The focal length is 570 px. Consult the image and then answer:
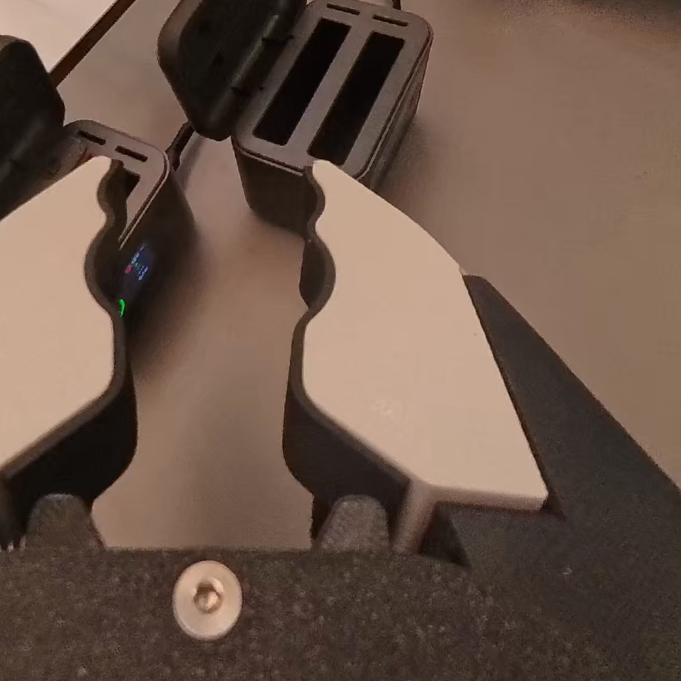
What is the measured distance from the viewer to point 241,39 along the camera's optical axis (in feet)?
0.56

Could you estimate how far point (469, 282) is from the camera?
3.85 inches

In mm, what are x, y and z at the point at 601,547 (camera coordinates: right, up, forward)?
(24, -19, 71)

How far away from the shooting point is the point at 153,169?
17.0 centimetres

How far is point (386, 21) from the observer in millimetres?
188

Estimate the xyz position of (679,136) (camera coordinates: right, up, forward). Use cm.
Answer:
(12.4, 8.0, 23.5)

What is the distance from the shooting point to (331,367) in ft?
0.26

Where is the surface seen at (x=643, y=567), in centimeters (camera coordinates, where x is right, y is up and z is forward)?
(2.8, -2.0, 7.0)

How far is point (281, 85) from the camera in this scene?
0.18 m

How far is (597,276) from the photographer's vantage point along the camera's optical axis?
22.0 cm

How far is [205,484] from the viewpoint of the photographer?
0.642 feet

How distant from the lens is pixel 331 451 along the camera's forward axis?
0.07m
